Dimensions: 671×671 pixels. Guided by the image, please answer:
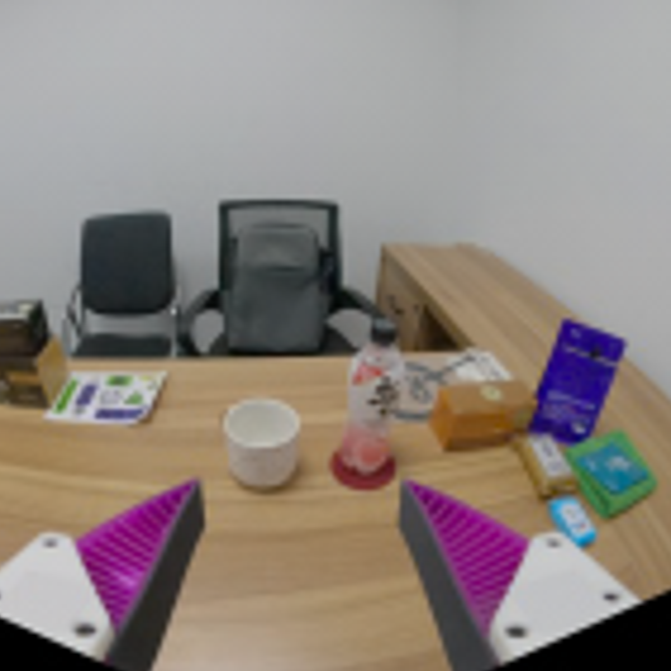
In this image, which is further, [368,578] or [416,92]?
[416,92]

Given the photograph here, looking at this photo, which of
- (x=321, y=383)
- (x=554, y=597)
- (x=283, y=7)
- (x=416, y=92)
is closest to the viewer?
(x=554, y=597)

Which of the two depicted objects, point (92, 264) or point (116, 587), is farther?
point (92, 264)

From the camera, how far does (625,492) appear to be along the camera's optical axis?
1.528 ft

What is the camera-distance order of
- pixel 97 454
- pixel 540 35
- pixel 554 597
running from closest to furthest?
1. pixel 554 597
2. pixel 97 454
3. pixel 540 35

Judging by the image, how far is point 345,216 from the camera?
5.857 feet

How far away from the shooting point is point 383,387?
0.457m

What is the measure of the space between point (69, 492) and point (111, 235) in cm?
119.1

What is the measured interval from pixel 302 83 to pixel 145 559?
1756 millimetres

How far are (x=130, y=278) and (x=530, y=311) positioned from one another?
4.443 ft

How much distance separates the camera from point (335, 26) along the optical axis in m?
1.371

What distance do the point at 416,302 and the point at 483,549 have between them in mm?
1137

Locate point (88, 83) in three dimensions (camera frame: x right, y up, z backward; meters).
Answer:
(-1.002, 1.051, -1.250)

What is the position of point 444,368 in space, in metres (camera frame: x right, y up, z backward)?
(0.212, -0.064, -0.786)

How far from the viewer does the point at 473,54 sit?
143.6 centimetres

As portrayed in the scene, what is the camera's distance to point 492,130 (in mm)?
1439

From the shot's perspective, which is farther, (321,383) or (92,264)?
(92,264)

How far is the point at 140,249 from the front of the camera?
1389 mm

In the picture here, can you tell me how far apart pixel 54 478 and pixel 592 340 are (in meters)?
0.807

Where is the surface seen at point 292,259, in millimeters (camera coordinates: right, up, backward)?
(-133, 240, -1290)

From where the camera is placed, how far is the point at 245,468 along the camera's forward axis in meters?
0.470

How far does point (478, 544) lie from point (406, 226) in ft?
6.117

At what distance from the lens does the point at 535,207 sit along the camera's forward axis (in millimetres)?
1272
